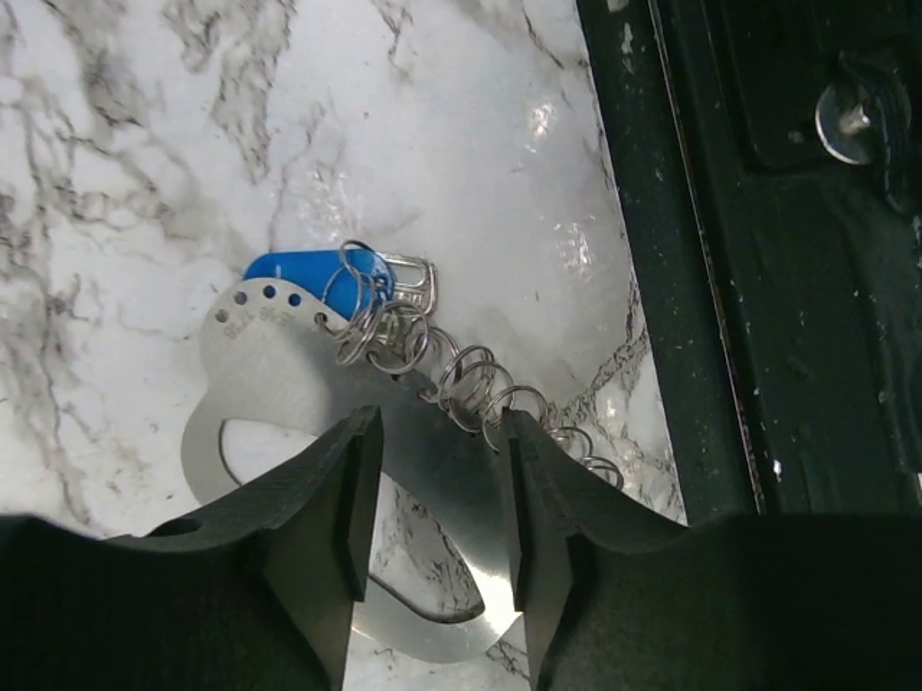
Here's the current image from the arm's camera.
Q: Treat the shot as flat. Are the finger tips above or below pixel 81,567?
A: In the shot, the finger tips are above pixel 81,567.
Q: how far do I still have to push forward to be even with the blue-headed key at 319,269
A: Close to 2.2 in.
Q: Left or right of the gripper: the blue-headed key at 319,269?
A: Confirmed: left.
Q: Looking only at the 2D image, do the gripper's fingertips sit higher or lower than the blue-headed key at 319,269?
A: In the 2D image, the gripper's fingertips appear lower than the blue-headed key at 319,269.
